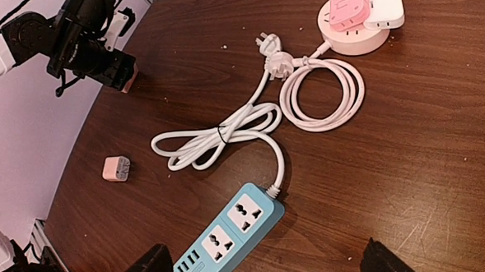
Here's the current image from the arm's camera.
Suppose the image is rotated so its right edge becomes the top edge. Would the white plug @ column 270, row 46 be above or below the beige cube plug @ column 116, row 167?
Above

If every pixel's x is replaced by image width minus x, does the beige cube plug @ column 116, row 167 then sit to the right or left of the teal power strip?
Right

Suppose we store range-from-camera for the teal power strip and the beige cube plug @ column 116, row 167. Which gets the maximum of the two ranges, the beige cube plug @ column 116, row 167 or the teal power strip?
The beige cube plug

